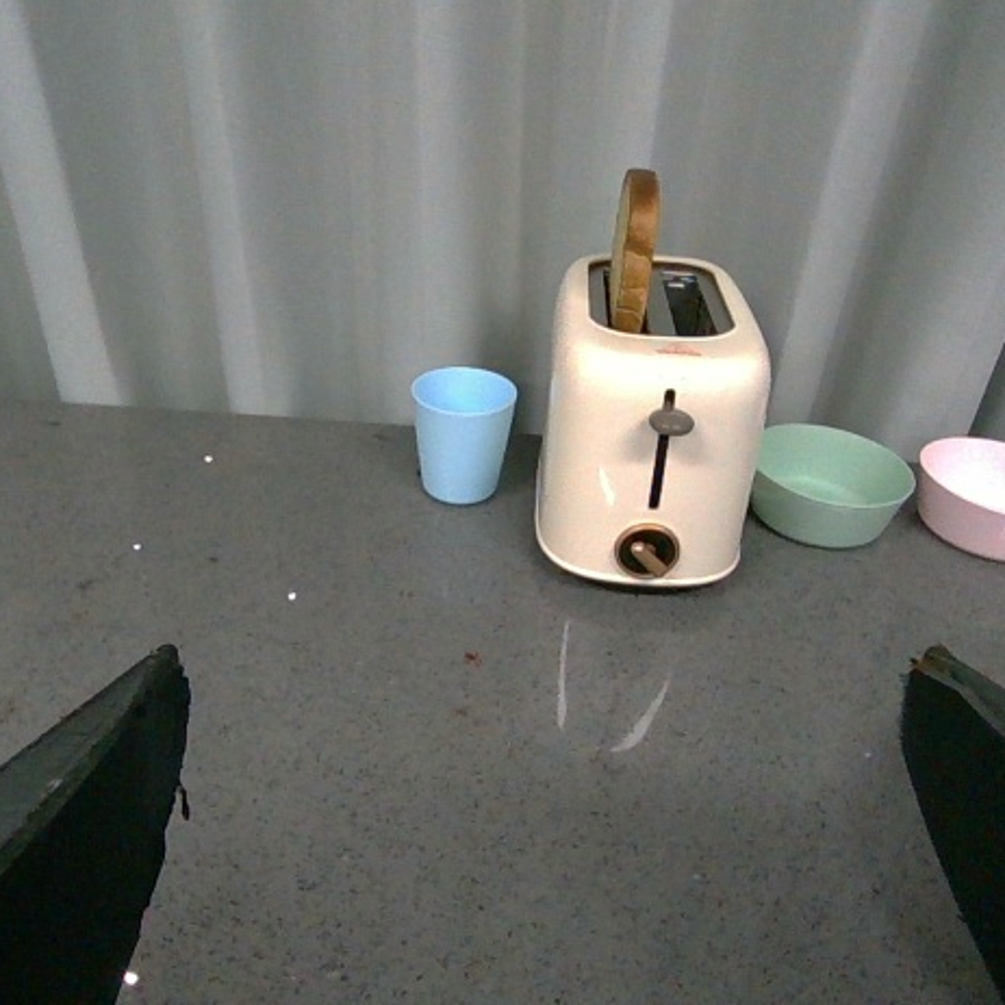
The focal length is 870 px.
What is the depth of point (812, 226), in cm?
63.3
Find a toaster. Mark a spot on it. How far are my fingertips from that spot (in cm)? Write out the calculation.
Where the fingertips would meet: pixel (539, 679), depth: about 10.2 cm
Toaster: pixel (654, 409), depth: about 48.9 cm
Forward = object depth - fingertip depth = 48.9 - 10.2 = 38.7 cm
Right of the fingertips: about 9.9 cm
Down from the fingertips: about -7.1 cm
Distance = sqrt(forward^2 + right^2 + down^2) = sqrt(38.7^2 + 9.9^2 + (-7.1)^2) = 40.6 cm
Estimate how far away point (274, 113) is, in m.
0.64
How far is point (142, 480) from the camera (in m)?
0.67
